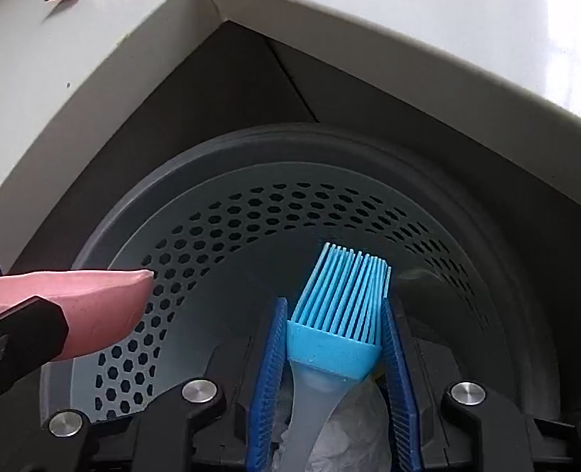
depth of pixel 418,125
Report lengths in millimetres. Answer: That's 187 mm.
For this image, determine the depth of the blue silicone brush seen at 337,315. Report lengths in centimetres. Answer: The depth is 12.2 cm.
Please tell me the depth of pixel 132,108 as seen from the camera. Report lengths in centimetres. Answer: The depth is 22.3 cm.
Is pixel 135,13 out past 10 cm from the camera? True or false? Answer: true
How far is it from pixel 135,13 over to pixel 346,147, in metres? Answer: Approximately 0.135 m.
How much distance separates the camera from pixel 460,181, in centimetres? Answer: Around 17.9 cm.
